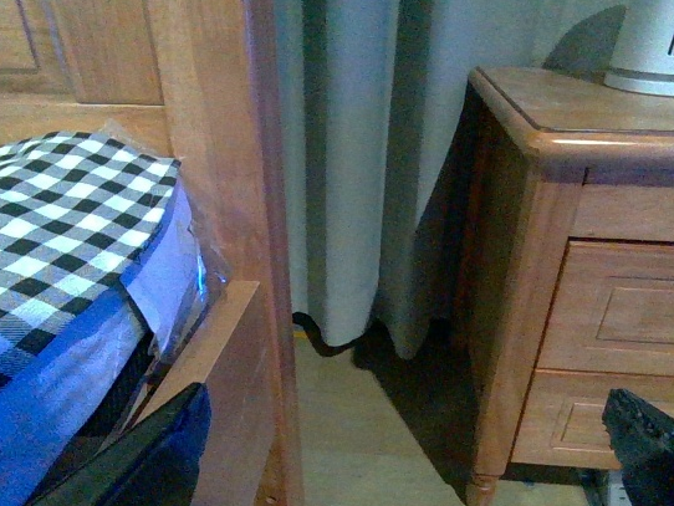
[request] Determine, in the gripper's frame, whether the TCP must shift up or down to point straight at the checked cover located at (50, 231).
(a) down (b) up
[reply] (a) down
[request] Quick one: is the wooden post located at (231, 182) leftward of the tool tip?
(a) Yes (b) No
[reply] (a) Yes
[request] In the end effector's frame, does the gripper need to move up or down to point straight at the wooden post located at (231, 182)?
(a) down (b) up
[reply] (a) down
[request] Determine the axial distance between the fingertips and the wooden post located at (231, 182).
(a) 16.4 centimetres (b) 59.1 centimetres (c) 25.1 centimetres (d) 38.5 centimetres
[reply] (c) 25.1 centimetres
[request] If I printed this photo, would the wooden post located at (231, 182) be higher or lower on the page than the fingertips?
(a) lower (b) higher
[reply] (b) higher
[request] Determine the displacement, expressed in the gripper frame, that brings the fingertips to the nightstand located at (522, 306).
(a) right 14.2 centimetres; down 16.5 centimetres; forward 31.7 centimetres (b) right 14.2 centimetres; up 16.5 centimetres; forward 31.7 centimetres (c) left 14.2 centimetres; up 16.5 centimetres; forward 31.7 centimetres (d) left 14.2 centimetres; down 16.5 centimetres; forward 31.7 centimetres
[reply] (a) right 14.2 centimetres; down 16.5 centimetres; forward 31.7 centimetres
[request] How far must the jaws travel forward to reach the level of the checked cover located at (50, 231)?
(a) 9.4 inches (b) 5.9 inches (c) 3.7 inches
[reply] (b) 5.9 inches
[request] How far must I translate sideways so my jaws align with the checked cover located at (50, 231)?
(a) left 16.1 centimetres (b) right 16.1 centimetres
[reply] (a) left 16.1 centimetres
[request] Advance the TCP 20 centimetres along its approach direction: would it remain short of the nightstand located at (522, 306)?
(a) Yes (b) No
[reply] (a) Yes
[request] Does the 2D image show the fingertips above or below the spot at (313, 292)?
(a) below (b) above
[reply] (a) below
